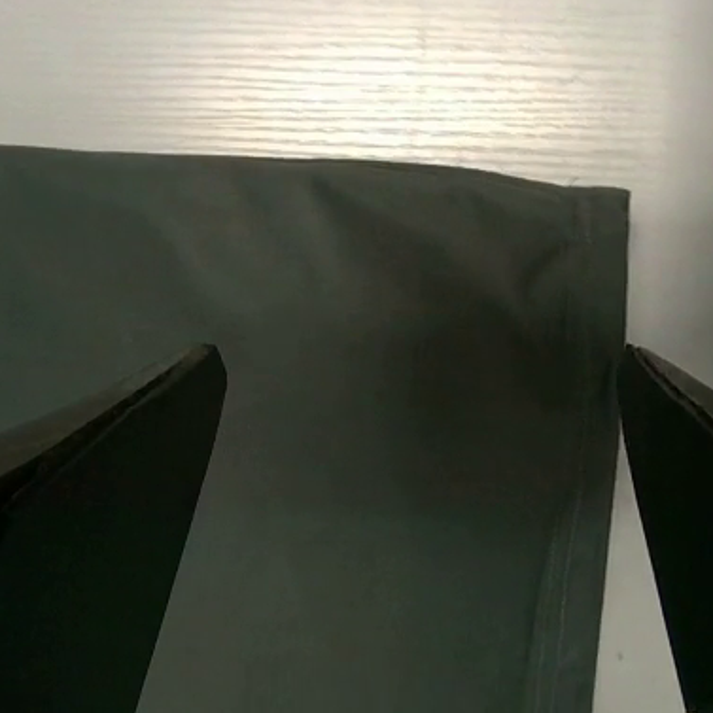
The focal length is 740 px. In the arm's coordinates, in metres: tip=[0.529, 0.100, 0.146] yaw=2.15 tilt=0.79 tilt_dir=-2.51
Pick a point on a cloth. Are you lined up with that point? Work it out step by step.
Cloth: pixel (394, 560)
Spot straight below the gripper: (451, 290)
Gap right in the image ≈ -0.022 m
Gap up in the image ≈ -0.109 m
Image right, in the arm's axes = (cos(yaw), sin(yaw)) = (cos(2.15), sin(2.15)) = (-0.547, 0.837)
Image up, in the arm's axes = (-sin(yaw), cos(yaw)) = (-0.837, -0.547)
Move = gap right × image right + gap up × image up = -0.022 × (-0.547, 0.837) + (-0.109) × (-0.837, -0.547) = (0.103, 0.041) m
New position = tip + move = (0.529, 0.100) + (0.103, 0.041) = (0.632, 0.141) m
Length of the move = √(0.103² + 0.041²) = 0.111 m
Lined up (within 0.02 m)? 0.111 ≥ 0.02, so no
